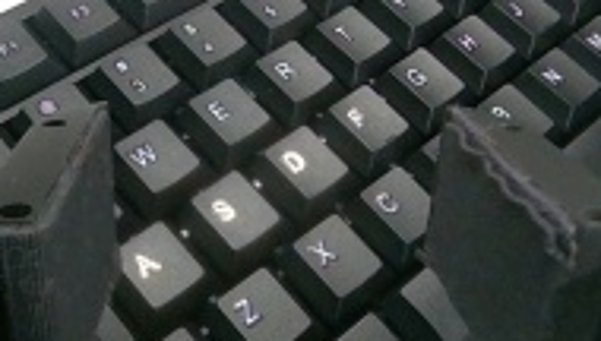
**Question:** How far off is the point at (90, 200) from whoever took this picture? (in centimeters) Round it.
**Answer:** Looks like 9 centimeters.

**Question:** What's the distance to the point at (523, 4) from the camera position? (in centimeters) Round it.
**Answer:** I'd say 18 centimeters.

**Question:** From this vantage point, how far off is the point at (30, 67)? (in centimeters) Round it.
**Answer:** I'd say 14 centimeters.

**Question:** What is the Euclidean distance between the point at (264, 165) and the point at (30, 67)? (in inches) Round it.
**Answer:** It comes to 2 inches.

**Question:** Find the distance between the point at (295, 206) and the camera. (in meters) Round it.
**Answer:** Close to 0.14 meters.

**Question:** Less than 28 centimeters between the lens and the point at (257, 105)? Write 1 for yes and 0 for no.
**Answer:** 1

